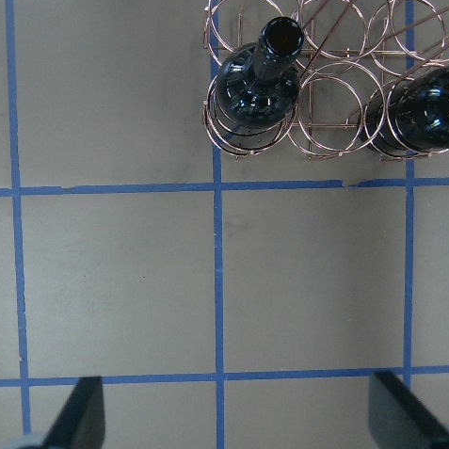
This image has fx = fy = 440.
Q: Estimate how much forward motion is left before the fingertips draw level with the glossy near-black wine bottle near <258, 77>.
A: 18.4 centimetres.
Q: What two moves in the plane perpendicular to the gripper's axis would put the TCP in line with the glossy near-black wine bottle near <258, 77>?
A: 3.1 centimetres right; 15.3 centimetres up.
